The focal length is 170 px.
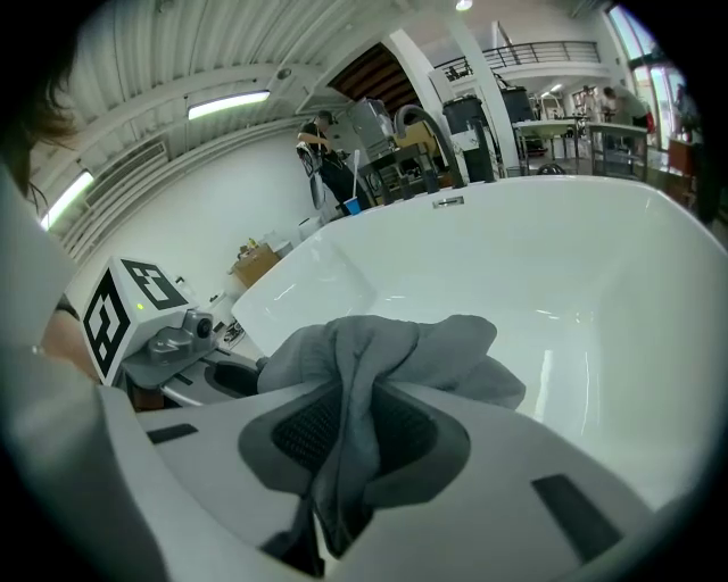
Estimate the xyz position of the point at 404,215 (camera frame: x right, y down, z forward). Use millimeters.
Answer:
(170, -311, 627)

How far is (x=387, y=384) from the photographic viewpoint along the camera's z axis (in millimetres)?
87

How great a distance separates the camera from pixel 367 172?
221.7cm

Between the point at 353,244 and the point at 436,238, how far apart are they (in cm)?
43.3

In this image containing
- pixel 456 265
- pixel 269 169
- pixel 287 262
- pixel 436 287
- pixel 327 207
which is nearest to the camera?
pixel 456 265

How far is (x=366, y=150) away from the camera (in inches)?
98.45

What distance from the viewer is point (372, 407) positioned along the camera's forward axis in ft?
0.297

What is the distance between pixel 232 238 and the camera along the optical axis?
2.425m

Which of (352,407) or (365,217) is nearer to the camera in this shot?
(352,407)

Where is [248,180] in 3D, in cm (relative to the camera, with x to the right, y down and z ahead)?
(-202.4, -207.4, 243.8)

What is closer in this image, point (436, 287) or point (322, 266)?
point (436, 287)

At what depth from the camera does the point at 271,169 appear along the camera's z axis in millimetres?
2684

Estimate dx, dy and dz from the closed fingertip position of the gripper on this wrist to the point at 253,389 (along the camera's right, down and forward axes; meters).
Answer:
(-0.092, 0.034, 0.025)

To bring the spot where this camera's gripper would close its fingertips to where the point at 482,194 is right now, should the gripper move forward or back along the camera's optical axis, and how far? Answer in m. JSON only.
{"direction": "forward", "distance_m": 0.317}

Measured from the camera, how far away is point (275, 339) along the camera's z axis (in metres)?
0.714

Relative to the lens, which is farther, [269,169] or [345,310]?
[269,169]

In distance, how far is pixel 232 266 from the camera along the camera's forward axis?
91.98 inches

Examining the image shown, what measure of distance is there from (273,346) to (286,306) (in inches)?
7.52

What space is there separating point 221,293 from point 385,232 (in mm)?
2522

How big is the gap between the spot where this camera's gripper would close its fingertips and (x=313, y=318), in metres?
0.759

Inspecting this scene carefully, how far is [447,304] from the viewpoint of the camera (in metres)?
0.701

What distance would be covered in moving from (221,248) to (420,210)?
307.6 centimetres

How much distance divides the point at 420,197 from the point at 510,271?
41.1 cm

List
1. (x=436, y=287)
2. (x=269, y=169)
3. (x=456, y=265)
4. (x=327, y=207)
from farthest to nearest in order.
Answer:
(x=327, y=207)
(x=269, y=169)
(x=436, y=287)
(x=456, y=265)

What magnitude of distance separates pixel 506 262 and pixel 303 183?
392.6 centimetres

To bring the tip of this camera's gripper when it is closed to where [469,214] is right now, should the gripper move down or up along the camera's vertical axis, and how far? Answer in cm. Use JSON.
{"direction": "up", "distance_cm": 31.9}

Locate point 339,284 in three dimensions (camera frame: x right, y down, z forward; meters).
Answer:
(-0.117, -0.056, 0.936)
